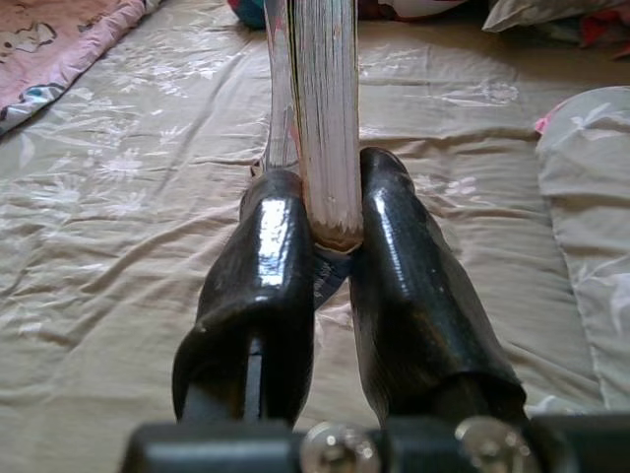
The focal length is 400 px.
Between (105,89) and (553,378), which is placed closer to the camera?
(553,378)

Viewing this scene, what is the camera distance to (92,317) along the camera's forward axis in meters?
0.471

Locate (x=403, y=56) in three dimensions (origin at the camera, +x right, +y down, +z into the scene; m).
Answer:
(0.193, -0.374, 0.819)

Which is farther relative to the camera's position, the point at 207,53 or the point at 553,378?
the point at 207,53

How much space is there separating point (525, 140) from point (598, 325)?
0.347 metres

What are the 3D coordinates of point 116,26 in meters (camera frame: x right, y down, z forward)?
(-0.488, -0.525, 0.983)

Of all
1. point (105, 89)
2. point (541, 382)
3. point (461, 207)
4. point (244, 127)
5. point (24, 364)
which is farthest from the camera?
point (105, 89)

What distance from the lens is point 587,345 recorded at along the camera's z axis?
389 mm

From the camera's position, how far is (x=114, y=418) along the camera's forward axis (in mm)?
390

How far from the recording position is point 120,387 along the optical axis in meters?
0.410

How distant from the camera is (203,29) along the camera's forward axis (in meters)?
1.016

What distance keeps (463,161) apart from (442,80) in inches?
9.19

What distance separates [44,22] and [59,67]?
0.331 m

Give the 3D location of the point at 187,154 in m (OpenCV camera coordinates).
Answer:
(-0.212, -0.138, 0.675)

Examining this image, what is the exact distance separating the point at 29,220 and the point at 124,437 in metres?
0.394

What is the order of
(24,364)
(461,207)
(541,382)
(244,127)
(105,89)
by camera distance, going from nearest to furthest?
(541,382) → (24,364) → (461,207) → (244,127) → (105,89)

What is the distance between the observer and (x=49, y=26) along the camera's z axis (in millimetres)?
1044

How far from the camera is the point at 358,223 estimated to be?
7.1cm

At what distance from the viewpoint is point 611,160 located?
436mm

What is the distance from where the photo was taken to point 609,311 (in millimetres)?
356

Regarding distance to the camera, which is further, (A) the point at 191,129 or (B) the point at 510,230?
(A) the point at 191,129

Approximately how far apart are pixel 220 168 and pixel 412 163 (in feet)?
1.010

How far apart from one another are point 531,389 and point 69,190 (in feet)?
2.267
